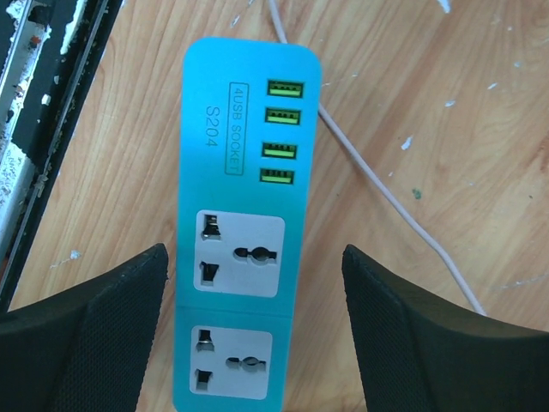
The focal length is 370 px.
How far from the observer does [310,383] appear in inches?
7.94

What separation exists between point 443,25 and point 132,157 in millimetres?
149

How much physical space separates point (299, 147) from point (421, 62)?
7.7cm

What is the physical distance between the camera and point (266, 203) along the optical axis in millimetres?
138

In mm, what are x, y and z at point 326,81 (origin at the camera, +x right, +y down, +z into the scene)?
(23, -55, 162)

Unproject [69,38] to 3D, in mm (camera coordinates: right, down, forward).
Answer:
(-84, -69, 148)

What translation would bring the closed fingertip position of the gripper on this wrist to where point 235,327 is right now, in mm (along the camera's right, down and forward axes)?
(-8, 31, 2)

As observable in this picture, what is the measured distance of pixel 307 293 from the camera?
188mm

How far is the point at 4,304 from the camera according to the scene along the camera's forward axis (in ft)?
0.581

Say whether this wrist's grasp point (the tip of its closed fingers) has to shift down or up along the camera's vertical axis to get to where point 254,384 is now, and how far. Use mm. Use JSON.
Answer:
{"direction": "down", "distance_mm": 58}

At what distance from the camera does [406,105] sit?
0.552ft

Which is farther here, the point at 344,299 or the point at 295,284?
the point at 344,299

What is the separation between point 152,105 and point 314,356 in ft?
0.491

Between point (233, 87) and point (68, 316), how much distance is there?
0.087 metres

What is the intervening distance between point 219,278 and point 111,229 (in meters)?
0.061

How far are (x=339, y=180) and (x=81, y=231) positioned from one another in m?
0.122

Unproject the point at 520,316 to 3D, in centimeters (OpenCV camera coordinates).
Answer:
(13.6, 6.1, 20.4)

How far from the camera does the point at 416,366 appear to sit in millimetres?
75

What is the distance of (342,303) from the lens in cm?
19.1

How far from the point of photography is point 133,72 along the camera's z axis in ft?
0.503

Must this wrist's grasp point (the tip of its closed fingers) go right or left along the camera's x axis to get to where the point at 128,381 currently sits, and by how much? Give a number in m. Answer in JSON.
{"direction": "left", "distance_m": 0.035}

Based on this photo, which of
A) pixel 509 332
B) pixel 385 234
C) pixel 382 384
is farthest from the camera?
pixel 385 234

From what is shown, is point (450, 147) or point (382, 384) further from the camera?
point (450, 147)

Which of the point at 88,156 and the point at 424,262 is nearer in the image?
the point at 88,156

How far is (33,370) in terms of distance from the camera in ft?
0.210

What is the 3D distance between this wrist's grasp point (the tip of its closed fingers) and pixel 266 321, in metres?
0.029

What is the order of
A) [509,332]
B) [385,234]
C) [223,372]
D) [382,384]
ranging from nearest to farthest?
[509,332]
[382,384]
[223,372]
[385,234]
